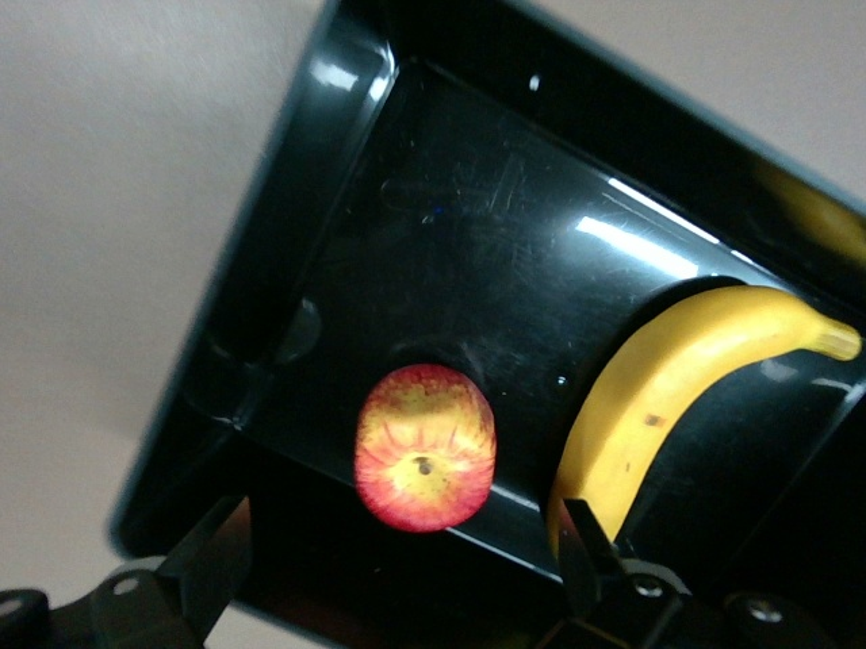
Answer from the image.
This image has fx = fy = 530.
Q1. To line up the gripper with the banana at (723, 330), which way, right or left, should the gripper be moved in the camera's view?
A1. Right

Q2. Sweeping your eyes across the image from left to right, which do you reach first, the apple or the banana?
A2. The apple

